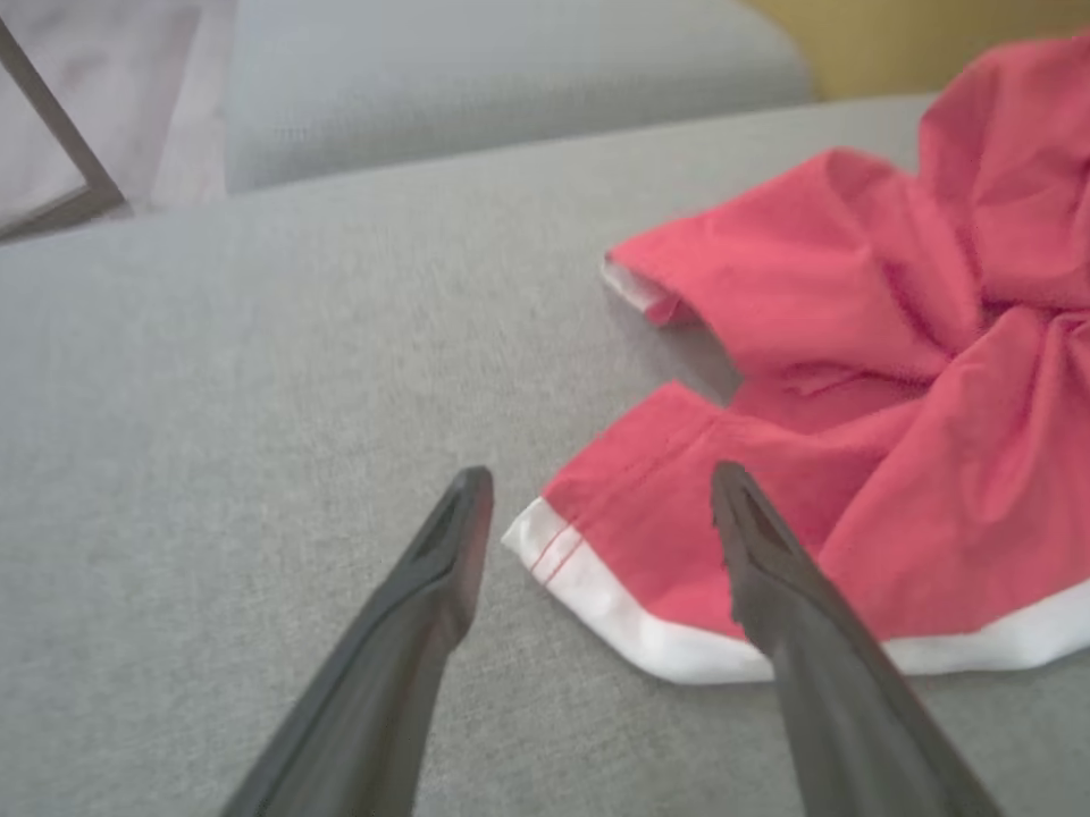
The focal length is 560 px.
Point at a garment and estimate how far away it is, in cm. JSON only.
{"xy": [1000, 330], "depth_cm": 16.4}
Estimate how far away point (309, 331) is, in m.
0.208
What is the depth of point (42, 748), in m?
0.125
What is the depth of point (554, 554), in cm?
14.0
